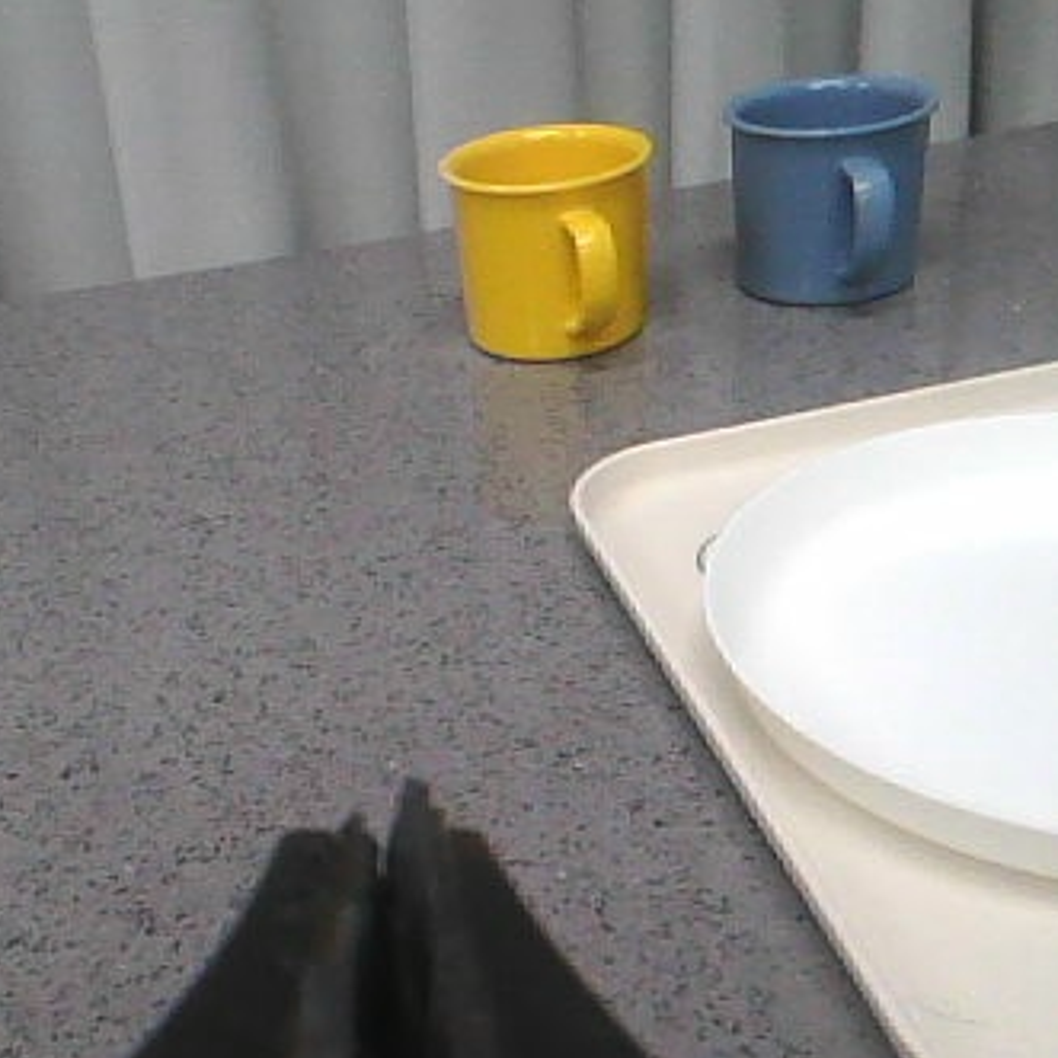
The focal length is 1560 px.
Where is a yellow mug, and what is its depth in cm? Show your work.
Position in the image: (554, 196)
Edges: (458, 242), (647, 242)
Size in pixels = 647 − 458 = 189 px
Physical size ≈ 6.9 cm
Distance = focal length × physical size ÷ size in pixels = 1560 × 6.9 ÷ 189 = 57.0 cm
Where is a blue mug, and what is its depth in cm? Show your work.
Position in the image: (829, 148)
Edges: (733, 188), (922, 188)
Size in pixels = 922 − 733 = 189 px
Physical size ≈ 6.8 cm
Distance = focal length × physical size ÷ size in pixels = 1560 × 6.8 ÷ 189 = 56.1 cm
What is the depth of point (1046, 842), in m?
0.303
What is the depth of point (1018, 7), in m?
0.741
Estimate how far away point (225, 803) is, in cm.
37.3
